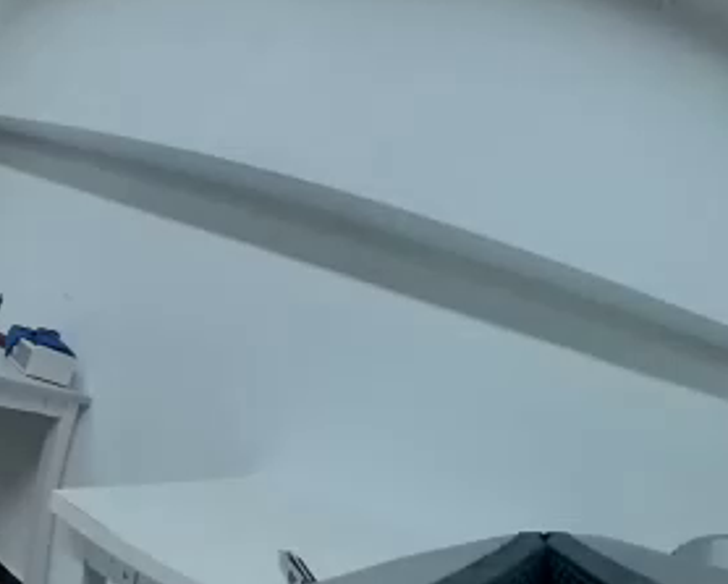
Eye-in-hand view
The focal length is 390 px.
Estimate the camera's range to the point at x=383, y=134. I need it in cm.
108.8 cm
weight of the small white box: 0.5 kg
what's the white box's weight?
The small white box weighs 0.5 kg.
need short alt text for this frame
A tilted view of a pale wall crossed by a grey band, with white furniture in the lower left corner.
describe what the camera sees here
The view is mostly a plain pale blue-grey wall, with a wide grey band running diagonally across it. White furniture sits at the lower left, with a small white box and something blue on top of one piece. Dark and grey shapes poke in along the bottom edge.
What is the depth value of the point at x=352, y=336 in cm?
105.9 cm
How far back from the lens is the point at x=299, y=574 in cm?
44.4 cm
